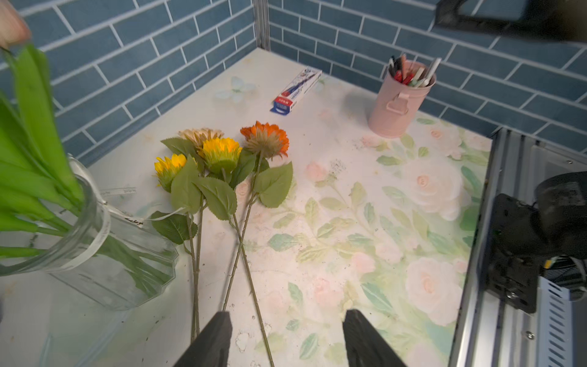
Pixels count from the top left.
**Copying the photo's arrangement of the orange sunflower and the broad serrated leaf @ (172,227) onto a shelf, which side would the orange sunflower occupy, right or left?**
right

**To slide the broad serrated leaf @ (172,227) toward the orange sunflower, which way do I push it, right or left, from the camera's view?**
right

**Sliding a ruler held flat across the picture from its top edge downward, which of the broad serrated leaf @ (172,227) or the orange sunflower does the ruler reach first?**
the orange sunflower

